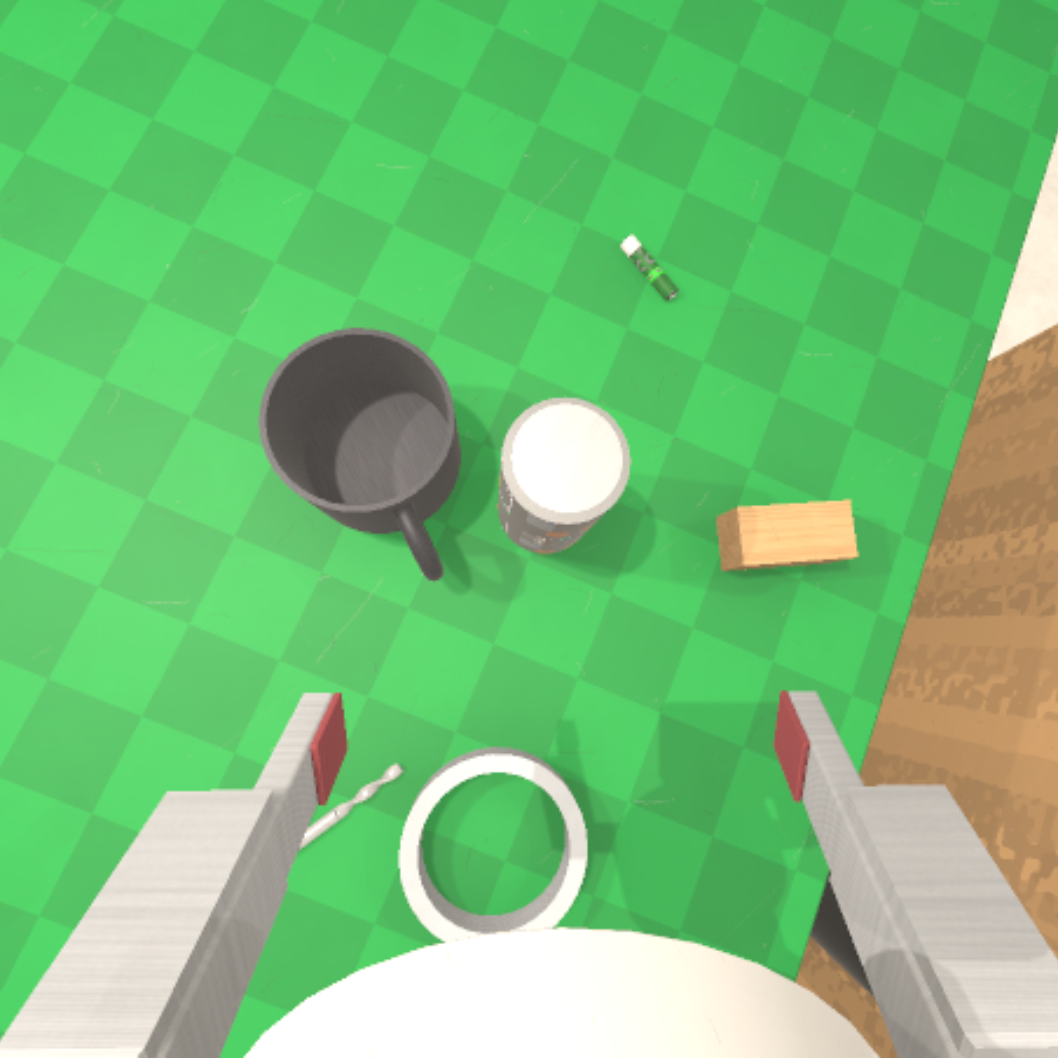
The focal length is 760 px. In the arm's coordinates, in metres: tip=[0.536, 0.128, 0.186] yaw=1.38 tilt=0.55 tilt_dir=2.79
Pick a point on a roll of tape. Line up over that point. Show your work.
Roll of tape: pixel (534, 911)
Spot straight below the gripper: (515, 661)
Gap right in the picture ≈ 0.011 m
Gap up in the picture ≈ -0.123 m
Picture right, in the arm's axes = (cos(yaw), sin(yaw)) = (cos(1.38), sin(1.38)) = (0.190, 0.982)
Picture up, in the arm's axes = (-sin(yaw), cos(yaw)) = (-0.982, 0.190)
Move = gap right × picture right + gap up × picture up = 0.011 × (0.190, 0.982) + (-0.123) × (-0.982, 0.190) = (0.123, -0.013) m
New position = tip + move = (0.536, 0.128) + (0.123, -0.013) = (0.659, 0.115) m
Distance to move = √(0.123² + (-0.013)²) = 0.124 m
Lined up to begin with (within 0.02 m)? 0.124 ≥ 0.02, so no
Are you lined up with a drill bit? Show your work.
Drill bit: pixel (347, 806)
Spot straight below the gripper: (515, 661)
Gap right in the picture ≈ -0.086 m
Gap up in the picture ≈ -0.072 m
Picture right, in the arm's axes = (cos(yaw), sin(yaw)) = (cos(1.38), sin(1.38)) = (0.190, 0.982)
Picture up, in the arm's axes = (-sin(yaw), cos(yaw)) = (-0.982, 0.190)
Move = gap right × picture right + gap up × picture up = -0.086 × (0.190, 0.982) + (-0.072) × (-0.982, 0.190) = (0.054, -0.098) m
New position = tip + move = (0.536, 0.128) + (0.054, -0.098) = (0.590, 0.030) m
Distance to move = √(0.054² + (-0.098)²) = 0.112 m
Lined up (within 0.02 m)? 0.112 ≥ 0.02, so no
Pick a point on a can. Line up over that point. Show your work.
Can: pixel (560, 473)
Spot straight below the gripper: (515, 661)
Gap right in the picture ≈ 0.012 m
Gap up in the picture ≈ 0.080 m
Picture right, in the arm's axes = (cos(yaw), sin(yaw)) = (cos(1.38), sin(1.38)) = (0.190, 0.982)
Picture up, in the arm's axes = (-sin(yaw), cos(yaw)) = (-0.982, 0.190)
Move = gap right × picture right + gap up × picture up = 0.012 × (0.190, 0.982) + 0.080 × (-0.982, 0.190) = (-0.076, 0.027) m
New position = tip + move = (0.536, 0.128) + (-0.076, 0.027) = (0.460, 0.155) m
Distance to move = √((-0.076)² + 0.027²) = 0.081 m
Lined up to begin with (within 0.02 m)? 0.081 ≥ 0.02, so no
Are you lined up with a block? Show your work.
Block: pixel (785, 534)
Spot straight below the gripper: (515, 661)
Gap right in the picture ≈ 0.143 m
Gap up in the picture ≈ 0.067 m
Picture right, in the arm's axes = (cos(yaw), sin(yaw)) = (cos(1.38), sin(1.38)) = (0.190, 0.982)
Picture up, in the arm's axes = (-sin(yaw), cos(yaw)) = (-0.982, 0.190)
Move = gap right × picture right + gap up × picture up = 0.143 × (0.190, 0.982) + 0.067 × (-0.982, 0.190) = (-0.039, 0.153) m
New position = tip + move = (0.536, 0.128) + (-0.039, 0.153) = (0.497, 0.281) m
Distance to move = √((-0.039)² + 0.153²) = 0.158 m
Lined up (within 0.02 m)? 0.158 ≥ 0.02, so no
